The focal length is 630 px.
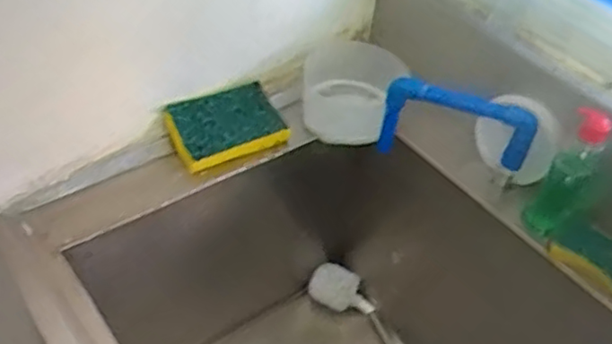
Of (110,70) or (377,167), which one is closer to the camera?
(110,70)

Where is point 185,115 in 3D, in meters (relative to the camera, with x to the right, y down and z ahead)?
(-0.148, -0.070, 0.772)

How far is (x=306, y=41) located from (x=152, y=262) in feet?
1.301

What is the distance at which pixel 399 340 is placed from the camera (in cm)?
116.2

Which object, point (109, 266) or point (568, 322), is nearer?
point (109, 266)

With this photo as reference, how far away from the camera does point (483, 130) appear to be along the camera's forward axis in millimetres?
796

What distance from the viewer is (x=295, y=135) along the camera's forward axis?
2.674 feet

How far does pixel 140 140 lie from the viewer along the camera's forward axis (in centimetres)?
77.1

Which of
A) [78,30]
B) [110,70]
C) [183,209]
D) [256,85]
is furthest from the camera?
[256,85]

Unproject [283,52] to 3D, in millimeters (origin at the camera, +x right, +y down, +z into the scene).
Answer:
(-32, -168, 892)

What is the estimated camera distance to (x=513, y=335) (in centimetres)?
116.1

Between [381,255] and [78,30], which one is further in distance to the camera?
[381,255]

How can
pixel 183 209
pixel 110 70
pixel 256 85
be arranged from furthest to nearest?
pixel 256 85, pixel 183 209, pixel 110 70

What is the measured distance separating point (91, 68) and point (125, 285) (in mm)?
269

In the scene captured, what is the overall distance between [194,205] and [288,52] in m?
0.280

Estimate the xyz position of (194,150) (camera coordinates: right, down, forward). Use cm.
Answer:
(-13.5, -2.5, 76.1)

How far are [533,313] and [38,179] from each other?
880mm

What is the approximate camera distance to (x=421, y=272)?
112.3 cm

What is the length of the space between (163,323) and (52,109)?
36.9 centimetres

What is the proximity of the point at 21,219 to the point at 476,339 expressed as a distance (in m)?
0.834

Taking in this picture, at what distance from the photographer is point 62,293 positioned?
0.637 metres

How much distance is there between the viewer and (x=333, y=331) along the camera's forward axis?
113.7cm

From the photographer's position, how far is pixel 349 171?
36.81 inches
